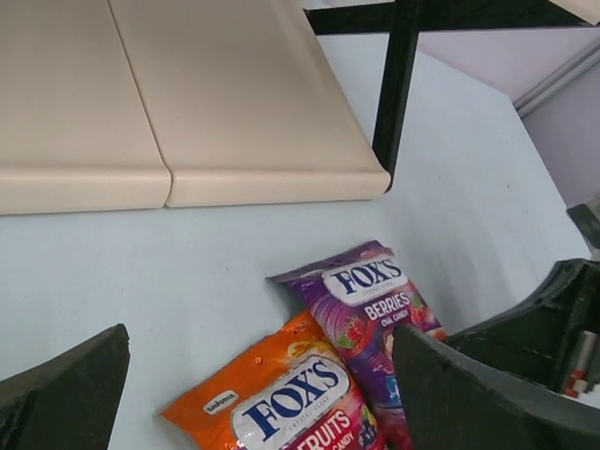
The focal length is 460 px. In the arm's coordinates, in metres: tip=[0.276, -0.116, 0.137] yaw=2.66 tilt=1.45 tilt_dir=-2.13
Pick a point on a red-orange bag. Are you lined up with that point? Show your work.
Red-orange bag: pixel (294, 442)
Where the gripper would land if lowered straight down: (140, 423)
Error right in the picture ~ 0.079 m
Error up in the picture ~ -0.007 m
Picture right, in the arm's axes = (cos(yaw), sin(yaw)) = (cos(2.66), sin(2.66)) = (-0.886, 0.463)
Picture up, in the arm's axes = (-sin(yaw), cos(yaw)) = (-0.463, -0.886)
Move = error right * picture right + error up * picture up = 0.079 * (-0.886, 0.463) + (-0.007) * (-0.463, -0.886) = (-0.067, 0.043) m
Goal = tip + move = (0.276, -0.116) + (-0.067, 0.043) = (0.209, -0.073) m
Length of the move = sqrt((-0.067)**2 + 0.043**2) = 0.080 m
Lined up (within 0.02 m)? 0.080 >= 0.02, so no
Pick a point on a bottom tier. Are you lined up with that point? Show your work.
Bottom tier: pixel (120, 105)
Where the gripper would land if lowered straight down: (140, 423)
Error right in the picture ~ -0.051 m
Error up in the picture ~ 0.198 m
Picture right, in the arm's axes = (cos(yaw), sin(yaw)) = (cos(2.66), sin(2.66)) = (-0.886, 0.463)
Picture up, in the arm's axes = (-sin(yaw), cos(yaw)) = (-0.463, -0.886)
Move = error right * picture right + error up * picture up = -0.051 * (-0.886, 0.463) + 0.198 * (-0.463, -0.886) = (-0.046, -0.199) m
Goal = tip + move = (0.276, -0.116) + (-0.046, -0.199) = (0.230, -0.315) m
Length of the move = sqrt((-0.046)**2 + (-0.199)**2) = 0.204 m
Lined up (within 0.02 m)? 0.204 >= 0.02, so no
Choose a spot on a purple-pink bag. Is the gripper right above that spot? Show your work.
Purple-pink bag: pixel (376, 302)
Where the gripper would land if lowered straight down: (140, 423)
Error right in the picture ~ 0.149 m
Error up in the picture ~ 0.096 m
Picture right, in the arm's axes = (cos(yaw), sin(yaw)) = (cos(2.66), sin(2.66)) = (-0.886, 0.463)
Picture up, in the arm's axes = (-sin(yaw), cos(yaw)) = (-0.463, -0.886)
Move = error right * picture right + error up * picture up = 0.149 * (-0.886, 0.463) + 0.096 * (-0.463, -0.886) = (-0.176, -0.016) m
Goal = tip + move = (0.276, -0.116) + (-0.176, -0.016) = (0.100, -0.132) m
Length of the move = sqrt((-0.176)**2 + (-0.016)**2) = 0.177 m
Lined up (within 0.02 m)? 0.177 >= 0.02, so no
